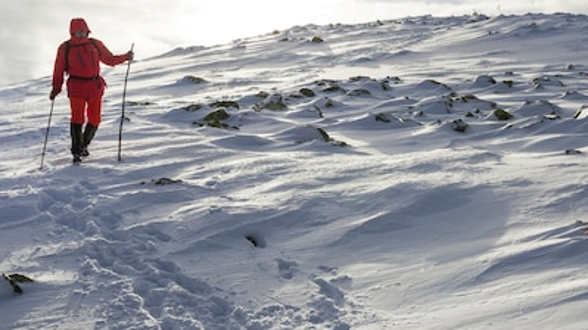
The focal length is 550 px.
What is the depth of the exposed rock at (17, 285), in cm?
439.8
